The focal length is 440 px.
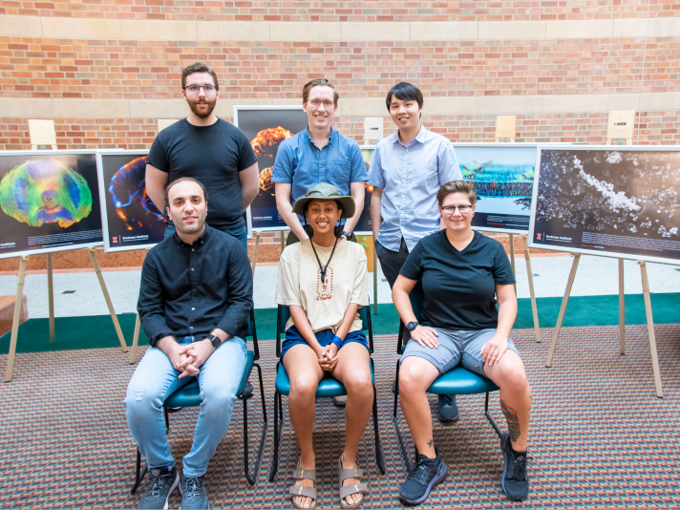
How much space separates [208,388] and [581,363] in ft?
8.10

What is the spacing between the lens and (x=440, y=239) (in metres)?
2.13

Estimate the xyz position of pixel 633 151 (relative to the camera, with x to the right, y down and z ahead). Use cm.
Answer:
(172, -61, 266)

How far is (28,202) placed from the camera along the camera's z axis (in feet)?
9.54

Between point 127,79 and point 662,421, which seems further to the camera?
point 127,79

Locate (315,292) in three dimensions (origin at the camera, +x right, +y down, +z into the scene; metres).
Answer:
(-0.12, 0.18, 2.07)

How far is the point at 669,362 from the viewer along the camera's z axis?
3.01m

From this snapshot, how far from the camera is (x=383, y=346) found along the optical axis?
331 centimetres

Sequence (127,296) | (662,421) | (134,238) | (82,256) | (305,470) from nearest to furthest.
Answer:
(305,470) → (662,421) → (134,238) → (127,296) → (82,256)

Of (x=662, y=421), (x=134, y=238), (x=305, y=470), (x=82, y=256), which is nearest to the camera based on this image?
(x=305, y=470)

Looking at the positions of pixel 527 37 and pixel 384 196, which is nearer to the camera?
pixel 384 196

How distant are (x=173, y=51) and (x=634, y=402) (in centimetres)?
535

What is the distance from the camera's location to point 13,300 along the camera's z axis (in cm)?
376

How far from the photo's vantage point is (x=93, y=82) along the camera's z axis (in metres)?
5.00

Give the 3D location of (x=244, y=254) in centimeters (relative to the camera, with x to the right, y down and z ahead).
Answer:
(-46, 0, 213)

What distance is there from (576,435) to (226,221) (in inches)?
83.4

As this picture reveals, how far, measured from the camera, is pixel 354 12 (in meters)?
5.14

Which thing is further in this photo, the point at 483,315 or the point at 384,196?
the point at 384,196

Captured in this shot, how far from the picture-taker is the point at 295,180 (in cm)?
257

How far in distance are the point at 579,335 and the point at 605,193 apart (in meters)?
1.21

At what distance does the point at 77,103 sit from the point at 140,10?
1.27m

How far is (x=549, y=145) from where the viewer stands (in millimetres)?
2915

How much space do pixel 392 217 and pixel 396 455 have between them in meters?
1.22
